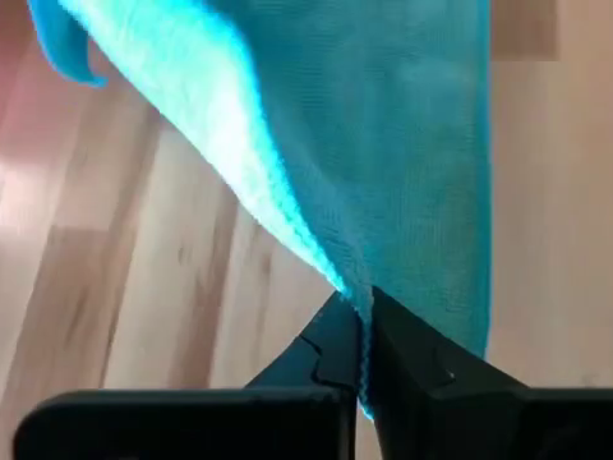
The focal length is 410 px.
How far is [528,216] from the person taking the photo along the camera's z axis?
0.502 feet

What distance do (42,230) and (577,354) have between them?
222mm

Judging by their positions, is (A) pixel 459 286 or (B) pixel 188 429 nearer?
(B) pixel 188 429

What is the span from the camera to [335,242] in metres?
0.115

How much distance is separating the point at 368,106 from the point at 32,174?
0.518ft

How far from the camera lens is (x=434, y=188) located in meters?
0.158

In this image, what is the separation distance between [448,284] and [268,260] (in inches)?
2.74

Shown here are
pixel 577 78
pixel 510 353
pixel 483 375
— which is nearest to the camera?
pixel 483 375

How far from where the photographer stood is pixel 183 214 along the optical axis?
179 millimetres

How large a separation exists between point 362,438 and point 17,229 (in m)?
0.174

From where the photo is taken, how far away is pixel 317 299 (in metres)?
0.159

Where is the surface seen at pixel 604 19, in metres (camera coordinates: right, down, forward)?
(0.127, -0.090, 0.169)

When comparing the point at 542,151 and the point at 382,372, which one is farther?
the point at 542,151

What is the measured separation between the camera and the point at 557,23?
17.2 cm

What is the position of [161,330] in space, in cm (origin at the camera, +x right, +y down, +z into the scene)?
(-5.7, 4.0, 16.6)

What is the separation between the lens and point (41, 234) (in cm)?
18.8

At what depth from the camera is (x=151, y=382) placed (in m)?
0.162

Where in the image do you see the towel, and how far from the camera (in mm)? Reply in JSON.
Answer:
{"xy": [354, 300], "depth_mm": 91}
